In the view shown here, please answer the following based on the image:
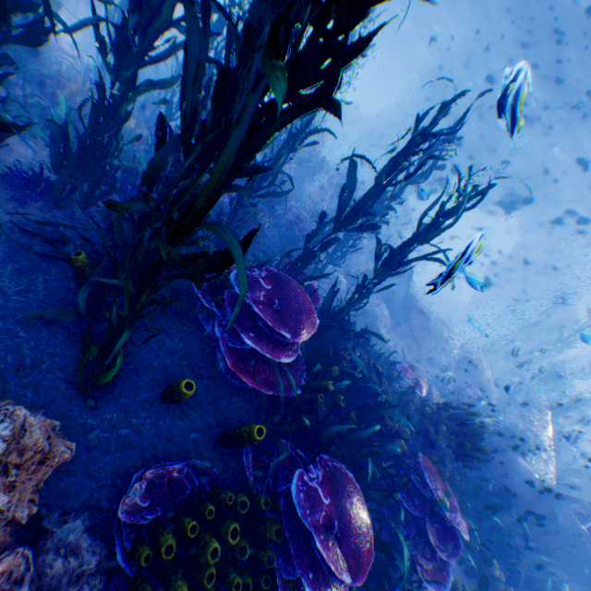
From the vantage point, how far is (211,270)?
1.92 m

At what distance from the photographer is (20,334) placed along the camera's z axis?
2805 millimetres

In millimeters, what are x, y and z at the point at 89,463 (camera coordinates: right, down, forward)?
(-1817, 1476, 2602)

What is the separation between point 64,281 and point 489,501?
10292 mm

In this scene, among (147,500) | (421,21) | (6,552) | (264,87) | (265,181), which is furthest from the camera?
(421,21)

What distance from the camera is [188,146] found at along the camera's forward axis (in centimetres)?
224

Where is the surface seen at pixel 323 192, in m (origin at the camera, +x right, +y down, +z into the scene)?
(1.52, -5.54, 15.91)

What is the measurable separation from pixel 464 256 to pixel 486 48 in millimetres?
22035

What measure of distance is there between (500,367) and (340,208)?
2254cm

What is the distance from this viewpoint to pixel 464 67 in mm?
19391

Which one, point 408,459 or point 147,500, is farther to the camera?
point 408,459

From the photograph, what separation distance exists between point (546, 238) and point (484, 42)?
1708cm

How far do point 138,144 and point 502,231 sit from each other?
53594 millimetres

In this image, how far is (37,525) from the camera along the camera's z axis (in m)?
2.29

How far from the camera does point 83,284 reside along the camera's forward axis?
9.75ft

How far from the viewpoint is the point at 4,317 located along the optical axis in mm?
2834

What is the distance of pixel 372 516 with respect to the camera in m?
3.82

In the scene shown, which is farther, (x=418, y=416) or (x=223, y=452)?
(x=418, y=416)

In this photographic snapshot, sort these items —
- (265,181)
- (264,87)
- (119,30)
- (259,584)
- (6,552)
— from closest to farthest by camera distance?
(264,87) < (6,552) < (259,584) < (119,30) < (265,181)

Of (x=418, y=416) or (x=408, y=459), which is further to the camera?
(x=418, y=416)

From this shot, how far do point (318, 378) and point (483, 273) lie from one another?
32.9 m

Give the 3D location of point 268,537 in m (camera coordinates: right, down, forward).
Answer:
(-0.25, 2.24, 2.74)

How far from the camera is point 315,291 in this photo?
500cm
